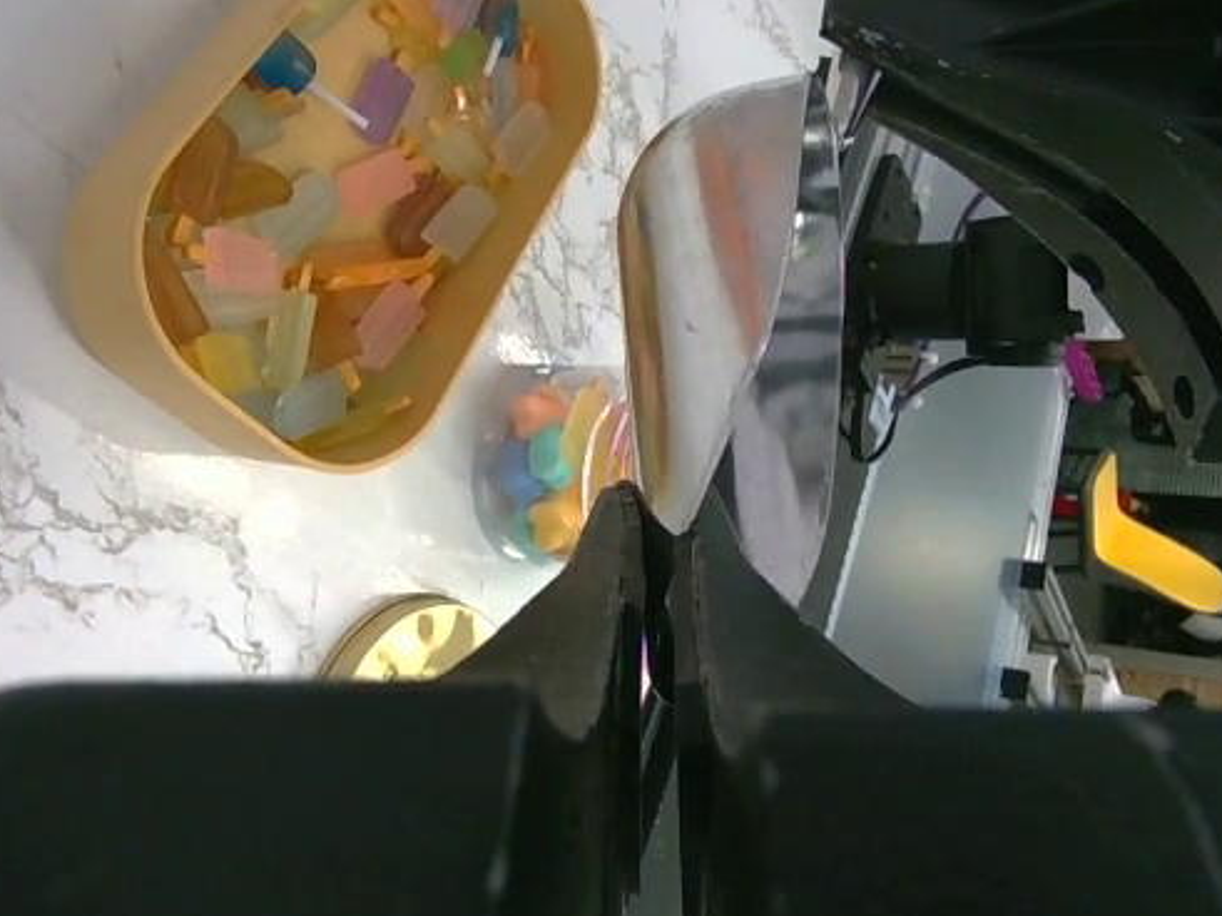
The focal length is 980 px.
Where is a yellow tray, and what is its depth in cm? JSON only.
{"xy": [103, 270], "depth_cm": 21.7}
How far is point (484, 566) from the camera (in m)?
0.360
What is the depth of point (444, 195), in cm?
32.2
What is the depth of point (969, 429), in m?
0.842
